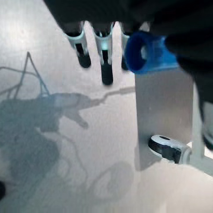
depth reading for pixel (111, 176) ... 0.495 meters
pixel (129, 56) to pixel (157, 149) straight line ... 0.449 meters
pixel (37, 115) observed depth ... 0.376 meters
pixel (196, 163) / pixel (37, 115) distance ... 0.495 meters
